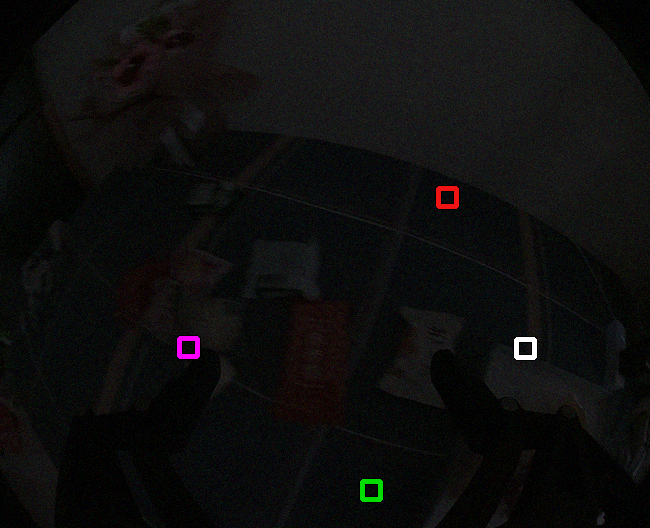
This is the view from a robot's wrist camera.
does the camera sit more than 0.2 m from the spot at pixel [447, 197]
Yes
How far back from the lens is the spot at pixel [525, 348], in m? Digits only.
0.211
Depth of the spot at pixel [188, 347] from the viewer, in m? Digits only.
0.188
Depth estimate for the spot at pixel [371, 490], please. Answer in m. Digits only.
0.147
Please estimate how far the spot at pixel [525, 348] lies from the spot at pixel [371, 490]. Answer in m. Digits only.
0.226
